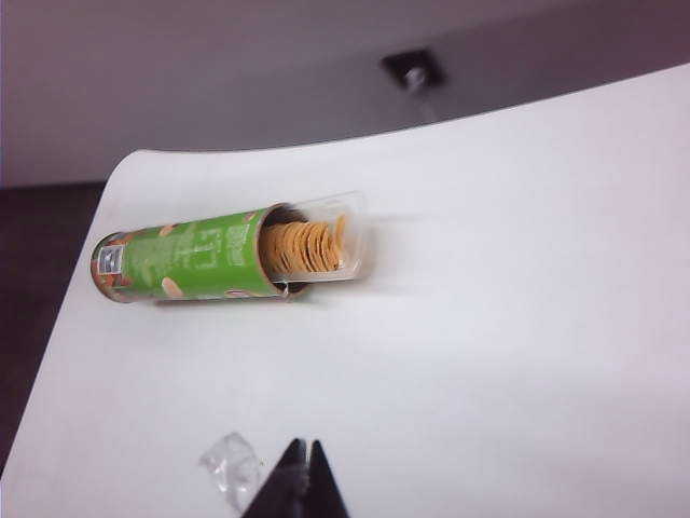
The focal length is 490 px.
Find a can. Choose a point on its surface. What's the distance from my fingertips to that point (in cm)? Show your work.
Where the fingertips would meet: at (305, 448), depth: about 9.6 cm
Can: at (199, 259), depth: about 36.9 cm
Ahead = object depth - fingertip depth = 36.9 - 9.6 = 27.3 cm
Right of the fingertips: about -10.5 cm
Down from the fingertips: about -3.6 cm
Total distance = sqrt(ahead^2 + right^2 + down^2) = sqrt(27.3^2 + (-10.5)^2 + (-3.6)^2) = 29.5 cm
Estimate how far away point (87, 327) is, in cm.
54.4
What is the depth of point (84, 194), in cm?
200.5
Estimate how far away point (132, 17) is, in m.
0.866
